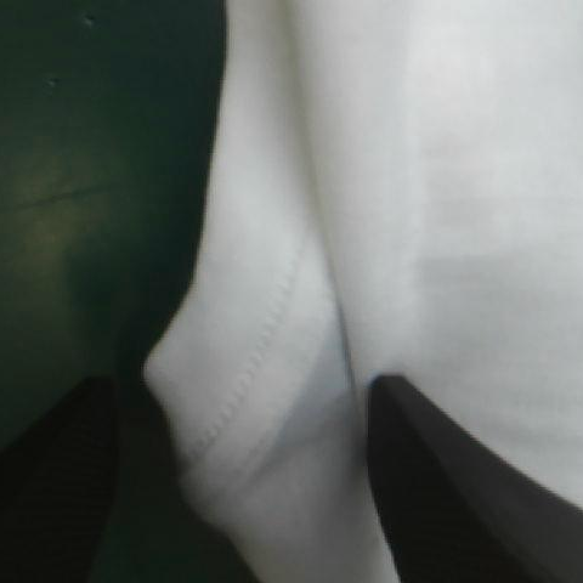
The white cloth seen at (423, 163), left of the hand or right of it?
right

